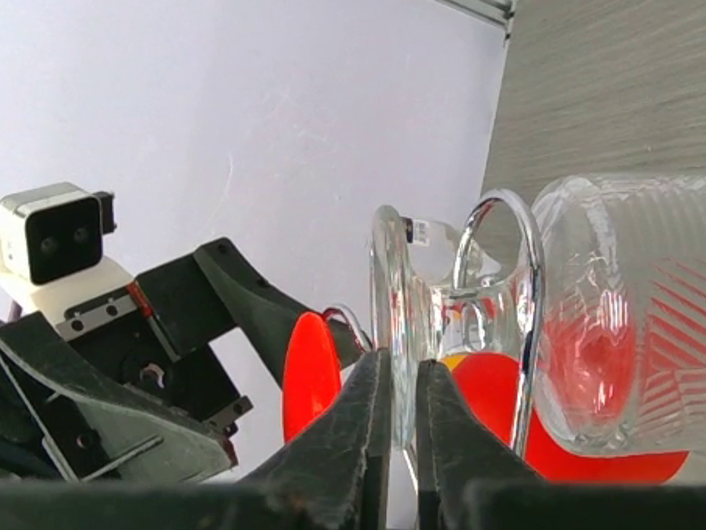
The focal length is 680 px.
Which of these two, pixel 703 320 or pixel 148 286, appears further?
pixel 148 286

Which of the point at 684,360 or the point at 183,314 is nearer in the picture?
the point at 684,360

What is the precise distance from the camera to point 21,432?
1.284ft

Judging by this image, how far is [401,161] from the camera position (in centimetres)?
89.0

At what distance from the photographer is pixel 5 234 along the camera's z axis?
34.2cm

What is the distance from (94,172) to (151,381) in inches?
18.79

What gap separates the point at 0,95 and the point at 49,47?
0.071m

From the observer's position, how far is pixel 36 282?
1.150 ft

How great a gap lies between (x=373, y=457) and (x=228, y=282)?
0.986ft

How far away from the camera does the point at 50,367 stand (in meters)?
0.298

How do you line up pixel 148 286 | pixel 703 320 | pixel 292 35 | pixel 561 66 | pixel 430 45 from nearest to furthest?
pixel 703 320 → pixel 148 286 → pixel 561 66 → pixel 292 35 → pixel 430 45

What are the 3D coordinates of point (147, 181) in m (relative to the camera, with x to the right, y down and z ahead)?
(-0.227, -0.092, 0.783)

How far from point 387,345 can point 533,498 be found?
0.105 m

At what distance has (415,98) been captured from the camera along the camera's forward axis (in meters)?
0.895

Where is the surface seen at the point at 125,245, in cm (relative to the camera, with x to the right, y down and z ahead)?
(-25.0, -2.1, 77.6)

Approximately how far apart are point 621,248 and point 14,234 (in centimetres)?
29.5

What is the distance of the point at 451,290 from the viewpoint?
0.149 meters

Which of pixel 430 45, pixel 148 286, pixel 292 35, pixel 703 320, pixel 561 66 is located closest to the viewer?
pixel 703 320

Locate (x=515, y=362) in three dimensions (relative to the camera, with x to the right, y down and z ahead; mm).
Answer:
(38, 23, 152)

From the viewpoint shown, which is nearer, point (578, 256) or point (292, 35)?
point (578, 256)

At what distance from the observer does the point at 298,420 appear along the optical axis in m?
0.258

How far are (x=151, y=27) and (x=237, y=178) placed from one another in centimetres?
18.6

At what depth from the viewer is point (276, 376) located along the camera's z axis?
37.8cm
